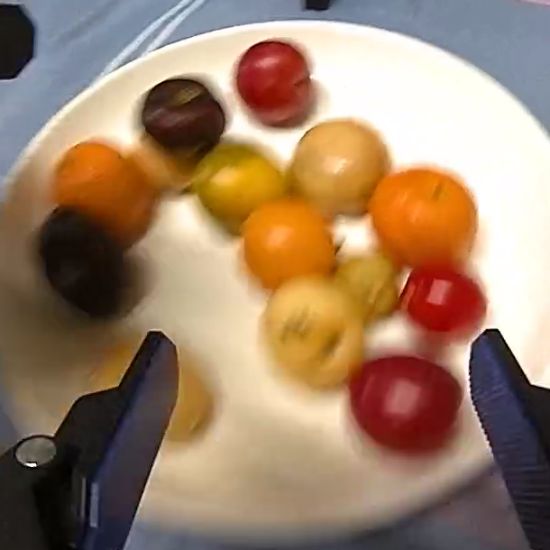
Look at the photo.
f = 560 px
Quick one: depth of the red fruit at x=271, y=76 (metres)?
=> Roughly 0.264m.
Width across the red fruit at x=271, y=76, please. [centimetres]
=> It's about 3.6cm across.
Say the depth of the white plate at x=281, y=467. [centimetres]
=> Depth: 17.6cm.
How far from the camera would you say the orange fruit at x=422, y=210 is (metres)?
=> Roughly 0.209m from the viewpoint.
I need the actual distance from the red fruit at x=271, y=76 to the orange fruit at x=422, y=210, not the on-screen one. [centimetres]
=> Straight line: 10.6cm.
